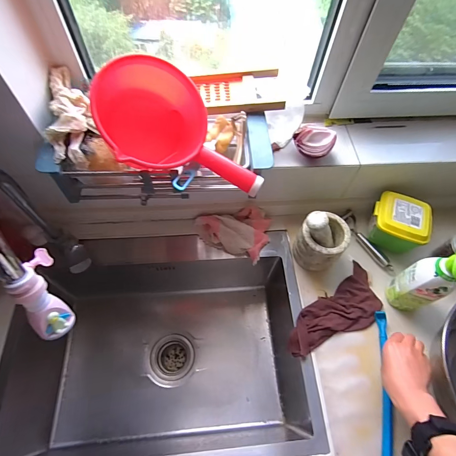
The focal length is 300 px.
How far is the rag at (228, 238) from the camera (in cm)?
72.3
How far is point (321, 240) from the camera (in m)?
0.623
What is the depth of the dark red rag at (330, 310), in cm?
64.5
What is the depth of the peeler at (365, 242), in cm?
74.2
